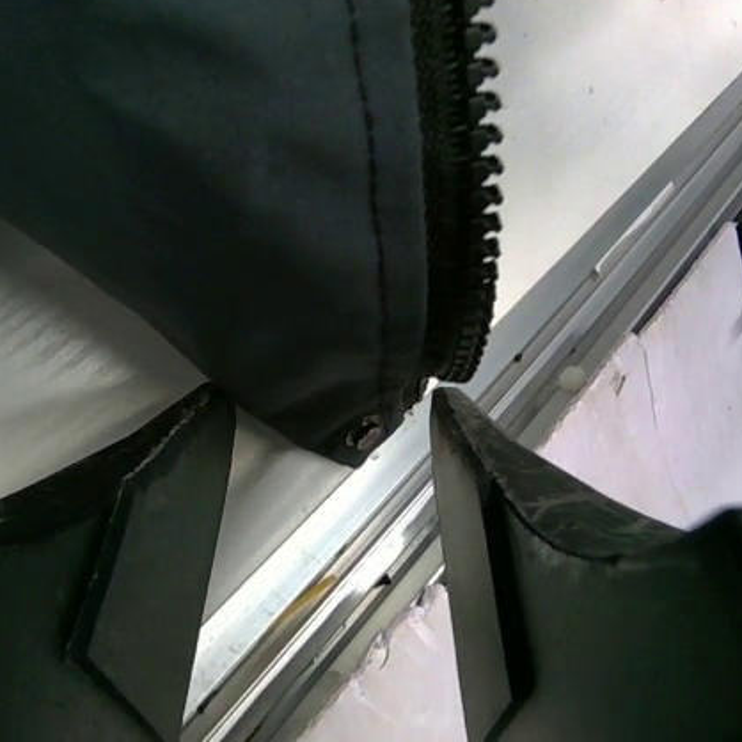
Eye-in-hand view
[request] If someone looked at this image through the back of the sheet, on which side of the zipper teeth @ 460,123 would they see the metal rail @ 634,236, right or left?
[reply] left
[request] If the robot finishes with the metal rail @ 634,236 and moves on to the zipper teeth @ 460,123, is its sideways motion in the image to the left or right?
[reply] left
